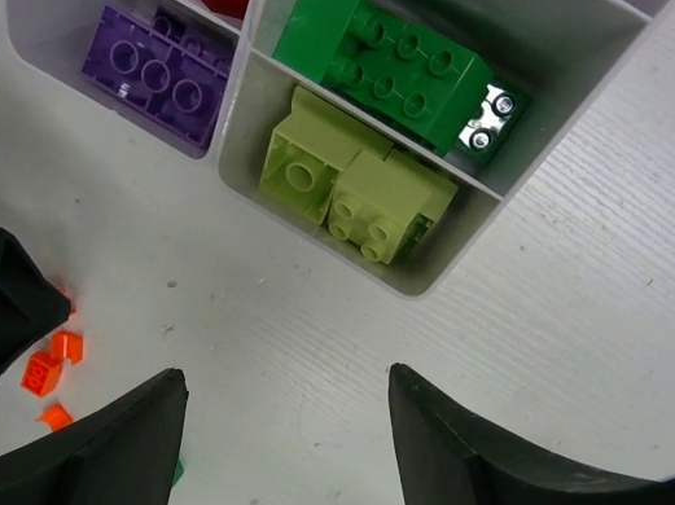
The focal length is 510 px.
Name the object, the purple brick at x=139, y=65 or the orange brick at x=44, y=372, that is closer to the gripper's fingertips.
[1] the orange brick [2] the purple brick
2
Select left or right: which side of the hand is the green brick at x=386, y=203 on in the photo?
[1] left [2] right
2
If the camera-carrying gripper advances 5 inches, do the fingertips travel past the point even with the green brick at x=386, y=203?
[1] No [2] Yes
2
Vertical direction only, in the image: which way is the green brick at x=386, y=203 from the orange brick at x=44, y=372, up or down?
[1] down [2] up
2
